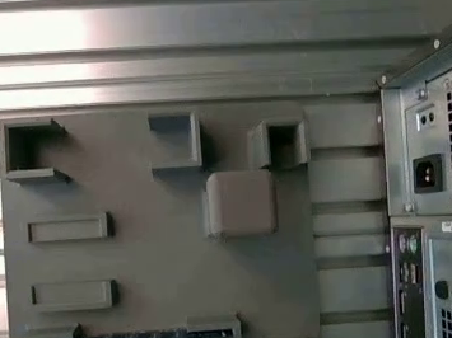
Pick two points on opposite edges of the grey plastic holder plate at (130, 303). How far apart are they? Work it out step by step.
Actual size: about 21.6 cm
Opposite edges: (6, 264), (313, 246)
Apparent size = sqrt((313 - 6)^2 + (264 - 246)^2) = 308 px
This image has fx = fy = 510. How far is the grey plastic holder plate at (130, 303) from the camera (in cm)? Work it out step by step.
Distance from the camera = focal length * actual size / apparent size = 510 * 21.6 / 308 = 35.8 cm
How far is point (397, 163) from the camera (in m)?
0.353
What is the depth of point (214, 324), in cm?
33.1
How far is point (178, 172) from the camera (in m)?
0.349
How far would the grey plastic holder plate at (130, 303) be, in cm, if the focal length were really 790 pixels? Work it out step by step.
Distance from the camera = focal length * actual size / apparent size = 790 * 21.6 / 308 = 55.4 cm
